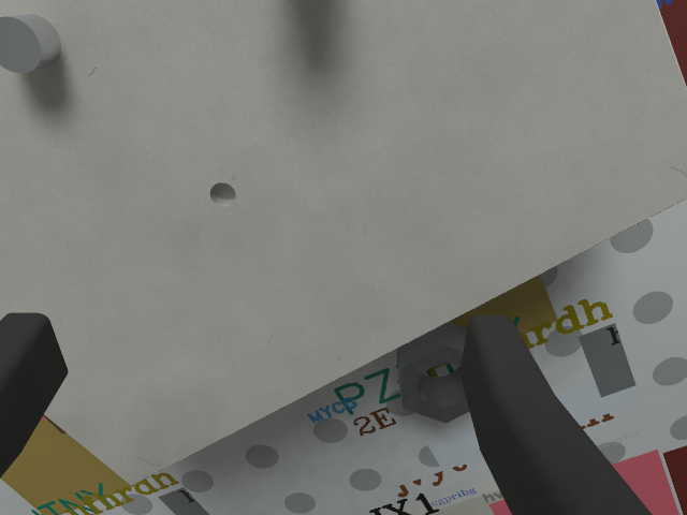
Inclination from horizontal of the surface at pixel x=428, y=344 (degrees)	90
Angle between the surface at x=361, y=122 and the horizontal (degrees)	0
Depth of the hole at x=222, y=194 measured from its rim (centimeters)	0.5
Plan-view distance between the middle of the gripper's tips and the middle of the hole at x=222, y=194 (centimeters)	1.9
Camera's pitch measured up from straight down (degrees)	28
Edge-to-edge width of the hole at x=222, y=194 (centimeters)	0.7
